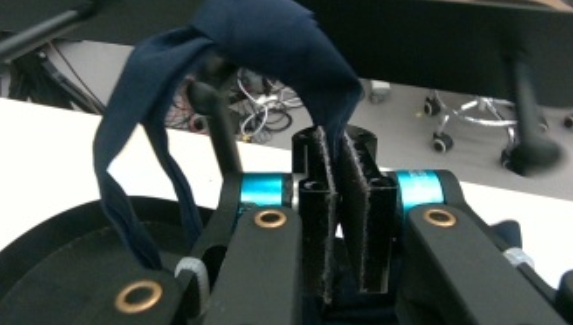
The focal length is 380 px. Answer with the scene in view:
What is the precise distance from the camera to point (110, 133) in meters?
0.089

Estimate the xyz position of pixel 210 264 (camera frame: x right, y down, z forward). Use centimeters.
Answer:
(-1.4, 1.9, 7.0)

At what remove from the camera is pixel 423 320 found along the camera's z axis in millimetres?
68

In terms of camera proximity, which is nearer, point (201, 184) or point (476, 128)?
point (201, 184)

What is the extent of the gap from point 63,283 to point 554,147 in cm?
27.9

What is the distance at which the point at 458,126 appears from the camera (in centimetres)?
135.3

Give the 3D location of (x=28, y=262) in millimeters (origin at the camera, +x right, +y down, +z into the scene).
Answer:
(-170, 66, 254)

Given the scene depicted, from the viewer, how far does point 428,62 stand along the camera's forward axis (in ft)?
0.322

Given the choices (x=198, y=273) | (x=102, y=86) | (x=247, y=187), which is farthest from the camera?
(x=102, y=86)

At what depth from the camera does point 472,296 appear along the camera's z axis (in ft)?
0.173

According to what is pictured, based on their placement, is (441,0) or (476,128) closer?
(441,0)

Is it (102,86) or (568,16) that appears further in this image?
(102,86)

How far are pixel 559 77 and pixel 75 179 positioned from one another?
1.121 ft

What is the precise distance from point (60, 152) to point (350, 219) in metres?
0.350

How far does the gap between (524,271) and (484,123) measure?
1.301 m

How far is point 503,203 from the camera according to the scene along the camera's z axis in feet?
0.998

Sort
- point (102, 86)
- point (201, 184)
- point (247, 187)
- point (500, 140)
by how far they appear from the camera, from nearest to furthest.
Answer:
point (247, 187) → point (201, 184) → point (500, 140) → point (102, 86)

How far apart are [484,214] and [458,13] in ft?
0.814

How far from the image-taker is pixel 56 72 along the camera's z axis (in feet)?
3.641

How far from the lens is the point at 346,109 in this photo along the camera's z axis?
90 millimetres

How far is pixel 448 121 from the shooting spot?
137.8cm

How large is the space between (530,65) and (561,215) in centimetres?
26.1

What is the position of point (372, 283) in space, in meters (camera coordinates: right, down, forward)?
(0.018, 0.026, 0.082)
